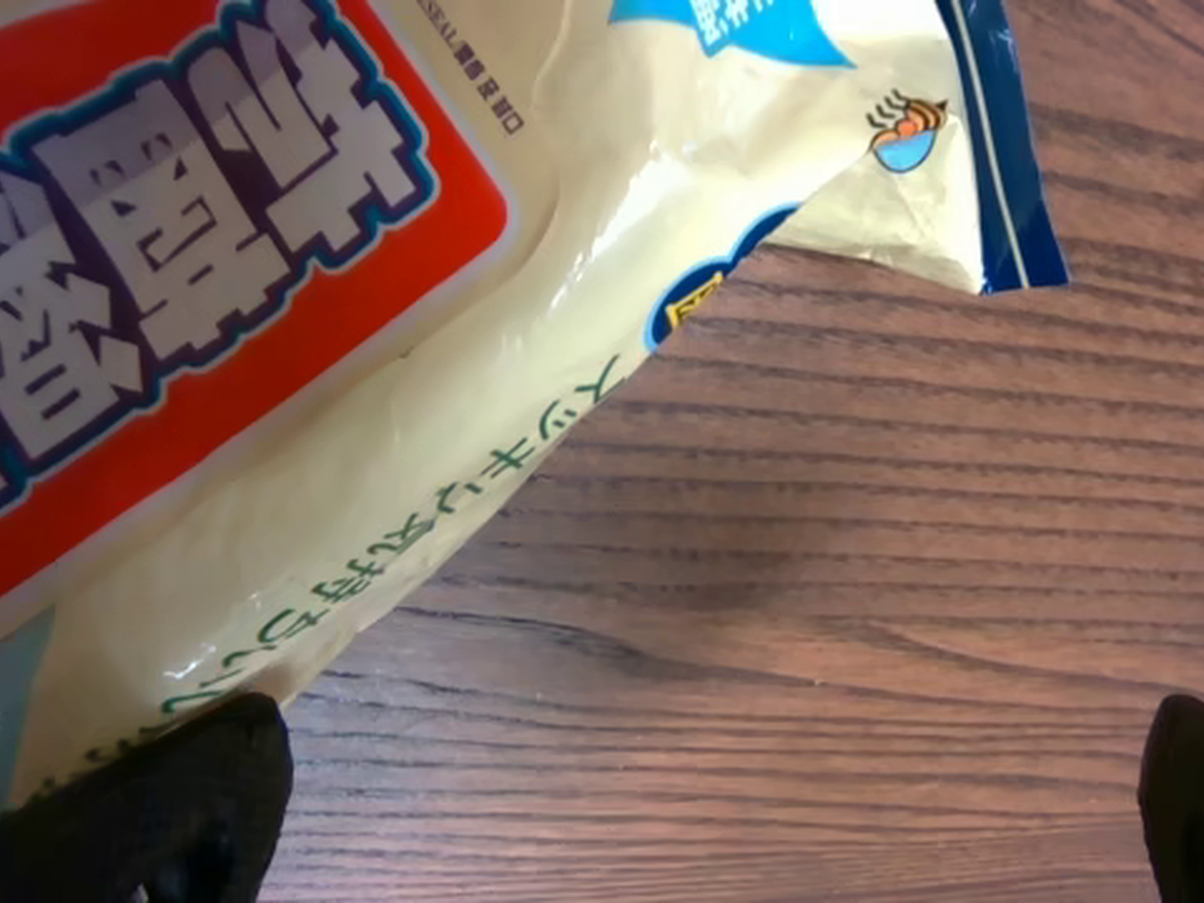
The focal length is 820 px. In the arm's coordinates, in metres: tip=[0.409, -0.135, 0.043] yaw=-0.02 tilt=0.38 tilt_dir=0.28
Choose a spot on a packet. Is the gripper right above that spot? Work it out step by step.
Packet: at (314, 234)
Where the gripper would land: (589, 554)
Gap right in the picture: about -0.033 m
Gap up in the picture: about 0.057 m
Picture right, in the arm's axes = (cos(yaw), sin(yaw)) = (cos(-0.02), sin(-0.02)) = (1.000, -0.020)
Picture up, in the arm's axes = (-sin(yaw), cos(yaw)) = (0.020, 1.000)
Move = gap right * picture right + gap up * picture up = -0.033 * (1.000, -0.020) + 0.057 * (0.020, 1.000) = (-0.032, 0.058) m
New position = tip + move = (0.409, -0.135) + (-0.032, 0.058) = (0.377, -0.077) m
Length of the move = sqrt((-0.032)^2 + 0.058^2) = 0.066 m
Lined up (within 0.02 m)? 0.066 >= 0.02, so no
